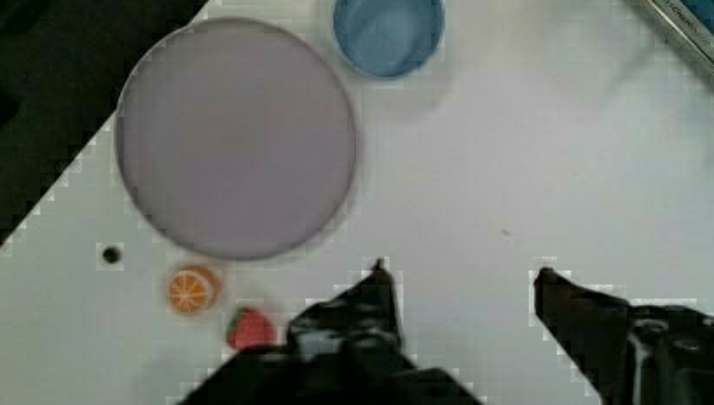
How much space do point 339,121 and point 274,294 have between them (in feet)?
0.580

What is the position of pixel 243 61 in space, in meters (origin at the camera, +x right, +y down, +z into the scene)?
(-0.107, -0.132, 0.508)

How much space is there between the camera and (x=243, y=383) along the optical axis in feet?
0.314

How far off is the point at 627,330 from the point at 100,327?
51.3 centimetres

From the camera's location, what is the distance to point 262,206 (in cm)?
51.4

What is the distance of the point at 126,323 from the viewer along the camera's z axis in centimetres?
52.6

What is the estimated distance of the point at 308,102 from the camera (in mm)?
513

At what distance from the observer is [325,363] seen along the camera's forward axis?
0.364 ft

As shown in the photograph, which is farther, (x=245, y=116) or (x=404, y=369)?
(x=245, y=116)

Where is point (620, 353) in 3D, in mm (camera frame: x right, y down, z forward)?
(63, 36, 130)

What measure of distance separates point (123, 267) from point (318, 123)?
23.5cm

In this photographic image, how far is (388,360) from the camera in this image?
0.104 m

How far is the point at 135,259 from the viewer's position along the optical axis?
527 millimetres

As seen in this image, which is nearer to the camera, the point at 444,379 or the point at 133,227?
the point at 444,379

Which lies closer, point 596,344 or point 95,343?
point 596,344

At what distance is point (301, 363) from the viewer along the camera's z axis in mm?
112

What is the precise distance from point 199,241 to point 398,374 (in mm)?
446

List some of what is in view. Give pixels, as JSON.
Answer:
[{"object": "white table", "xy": [508, 166]}]
